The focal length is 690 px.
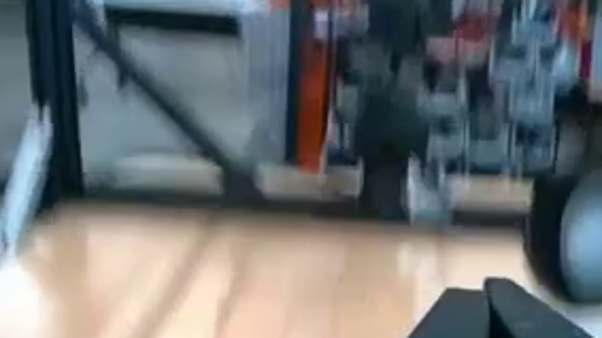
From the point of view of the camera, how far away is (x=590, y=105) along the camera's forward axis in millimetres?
2210

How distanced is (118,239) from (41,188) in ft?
0.334

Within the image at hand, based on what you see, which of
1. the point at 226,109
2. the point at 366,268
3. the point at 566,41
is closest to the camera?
the point at 366,268

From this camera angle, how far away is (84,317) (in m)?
0.600

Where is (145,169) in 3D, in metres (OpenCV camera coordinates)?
(-0.189, 0.000, 0.909)

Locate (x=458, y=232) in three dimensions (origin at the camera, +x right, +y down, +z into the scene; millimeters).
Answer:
(184, 74, 782)

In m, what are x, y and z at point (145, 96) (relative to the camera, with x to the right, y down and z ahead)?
(-0.159, -0.076, 0.767)

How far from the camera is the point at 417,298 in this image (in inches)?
24.92

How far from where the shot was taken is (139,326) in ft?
1.933

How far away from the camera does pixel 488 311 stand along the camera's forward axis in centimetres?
8.8

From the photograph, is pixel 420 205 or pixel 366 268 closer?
pixel 366 268

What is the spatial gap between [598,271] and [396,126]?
34.4cm

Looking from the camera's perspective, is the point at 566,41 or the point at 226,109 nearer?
the point at 566,41

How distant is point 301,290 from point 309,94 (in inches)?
79.14

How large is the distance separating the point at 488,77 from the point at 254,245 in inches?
64.42

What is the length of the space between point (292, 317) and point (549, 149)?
1.840 m

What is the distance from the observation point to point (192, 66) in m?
3.880

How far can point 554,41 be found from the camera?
2.134m

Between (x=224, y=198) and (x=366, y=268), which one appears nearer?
(x=366, y=268)

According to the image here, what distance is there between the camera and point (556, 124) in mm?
2208

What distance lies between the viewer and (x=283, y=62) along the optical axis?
2.661m

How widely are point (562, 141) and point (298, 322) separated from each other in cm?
189.4

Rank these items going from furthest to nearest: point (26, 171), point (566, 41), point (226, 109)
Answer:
point (226, 109), point (566, 41), point (26, 171)
